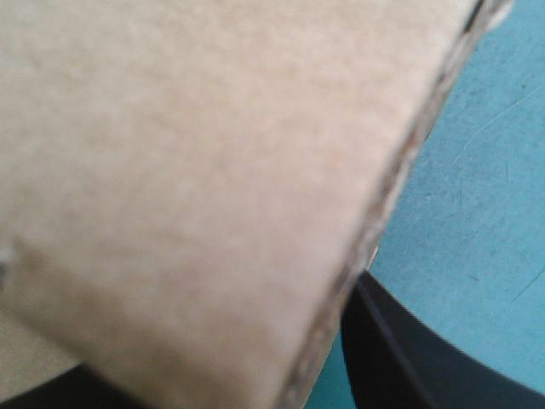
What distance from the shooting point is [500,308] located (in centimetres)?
22.1

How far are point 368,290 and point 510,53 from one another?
9.27 inches

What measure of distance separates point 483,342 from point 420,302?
0.04 m

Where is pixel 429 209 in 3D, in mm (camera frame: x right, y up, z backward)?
(90, -14, -241)

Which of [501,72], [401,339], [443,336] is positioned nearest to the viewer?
[401,339]

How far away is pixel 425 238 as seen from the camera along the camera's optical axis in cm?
23.6

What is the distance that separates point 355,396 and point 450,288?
0.14 m

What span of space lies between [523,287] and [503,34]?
15.9 cm

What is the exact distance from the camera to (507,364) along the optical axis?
21.2 centimetres

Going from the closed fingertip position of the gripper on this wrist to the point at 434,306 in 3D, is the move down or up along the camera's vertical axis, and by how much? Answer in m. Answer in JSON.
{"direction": "down", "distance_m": 0.032}

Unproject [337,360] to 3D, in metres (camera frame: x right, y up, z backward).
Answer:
(0.034, -0.091, -0.219)

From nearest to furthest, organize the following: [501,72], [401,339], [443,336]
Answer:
[401,339]
[443,336]
[501,72]

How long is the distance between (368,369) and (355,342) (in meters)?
0.01

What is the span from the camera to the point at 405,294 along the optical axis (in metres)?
0.23

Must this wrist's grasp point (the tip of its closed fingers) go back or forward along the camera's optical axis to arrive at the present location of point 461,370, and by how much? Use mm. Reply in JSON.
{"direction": "back", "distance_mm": 52}

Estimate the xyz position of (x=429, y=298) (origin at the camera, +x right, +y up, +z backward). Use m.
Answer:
(0.084, -0.061, -0.226)

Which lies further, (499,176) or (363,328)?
(499,176)

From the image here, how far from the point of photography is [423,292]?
0.745 ft

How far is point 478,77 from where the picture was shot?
0.869 ft

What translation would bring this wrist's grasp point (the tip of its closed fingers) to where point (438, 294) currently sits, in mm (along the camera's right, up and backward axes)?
(87, -26, -104)

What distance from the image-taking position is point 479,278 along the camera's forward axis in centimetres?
22.7

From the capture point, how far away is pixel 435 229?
237 mm

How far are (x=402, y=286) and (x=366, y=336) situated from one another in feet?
0.48

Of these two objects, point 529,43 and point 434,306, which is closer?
point 434,306

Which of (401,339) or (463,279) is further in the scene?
(463,279)

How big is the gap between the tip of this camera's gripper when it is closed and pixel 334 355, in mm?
117

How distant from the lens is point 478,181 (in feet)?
0.80
